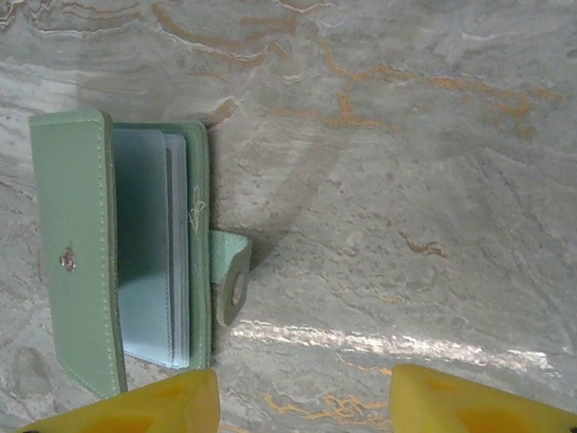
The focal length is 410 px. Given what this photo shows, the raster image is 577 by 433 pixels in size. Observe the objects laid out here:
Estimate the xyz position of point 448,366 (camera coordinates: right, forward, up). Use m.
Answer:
(0.054, 0.135, -0.050)

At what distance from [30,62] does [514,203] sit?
0.691ft

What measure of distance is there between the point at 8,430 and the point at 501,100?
0.31 metres

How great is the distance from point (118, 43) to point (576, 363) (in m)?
0.20

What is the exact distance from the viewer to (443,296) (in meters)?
0.13

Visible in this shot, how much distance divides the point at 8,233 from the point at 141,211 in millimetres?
105

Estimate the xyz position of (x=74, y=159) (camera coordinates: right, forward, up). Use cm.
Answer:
(-7.2, 14.1, 1.9)

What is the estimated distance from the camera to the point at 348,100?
136 millimetres

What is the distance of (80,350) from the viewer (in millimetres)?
159

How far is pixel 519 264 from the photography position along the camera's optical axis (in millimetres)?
122

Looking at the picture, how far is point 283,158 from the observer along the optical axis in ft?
0.49

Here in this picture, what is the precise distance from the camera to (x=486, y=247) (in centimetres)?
12.5

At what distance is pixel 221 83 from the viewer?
15.5cm

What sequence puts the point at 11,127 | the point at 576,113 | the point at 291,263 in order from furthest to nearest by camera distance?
the point at 11,127, the point at 291,263, the point at 576,113

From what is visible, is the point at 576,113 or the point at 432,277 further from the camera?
the point at 432,277

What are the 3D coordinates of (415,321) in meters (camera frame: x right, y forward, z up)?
(0.043, 0.137, -0.035)

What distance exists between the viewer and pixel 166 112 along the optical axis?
16.7cm

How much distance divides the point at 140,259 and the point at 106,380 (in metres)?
0.05

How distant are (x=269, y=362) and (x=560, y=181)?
120mm

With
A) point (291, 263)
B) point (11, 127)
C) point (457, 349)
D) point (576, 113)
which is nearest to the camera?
point (576, 113)

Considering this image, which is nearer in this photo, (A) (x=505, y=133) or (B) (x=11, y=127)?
(A) (x=505, y=133)

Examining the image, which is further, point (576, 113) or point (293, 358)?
point (293, 358)

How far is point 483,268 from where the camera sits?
126 millimetres
